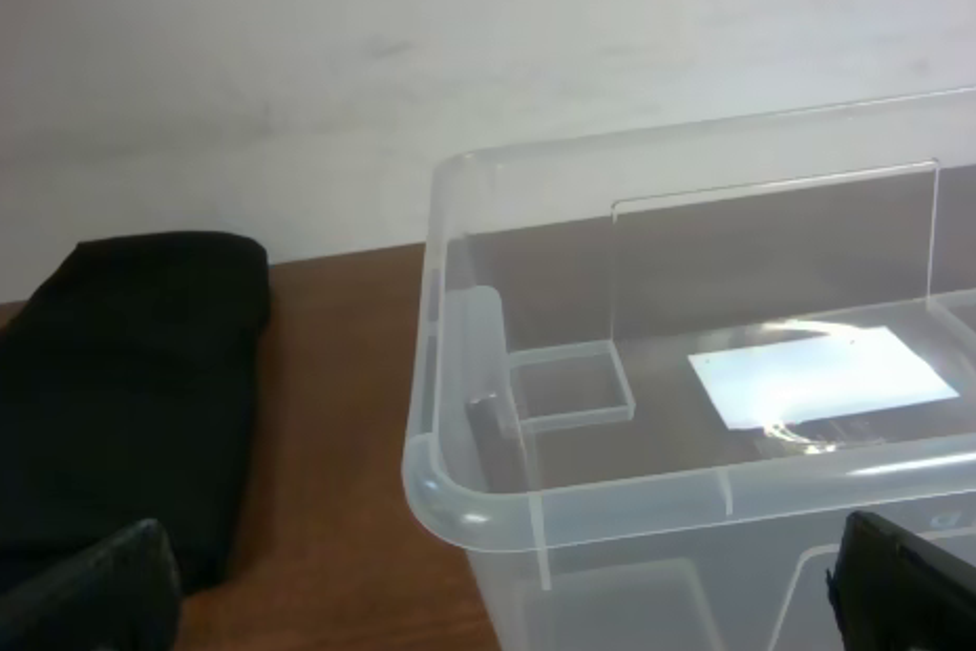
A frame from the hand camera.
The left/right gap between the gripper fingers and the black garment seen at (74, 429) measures 22.9 cm left.
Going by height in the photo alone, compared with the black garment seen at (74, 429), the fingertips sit lower.
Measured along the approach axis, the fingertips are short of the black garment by 21.9 cm.
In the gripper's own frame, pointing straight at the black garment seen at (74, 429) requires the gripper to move down.
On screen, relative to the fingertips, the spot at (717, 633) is lower.
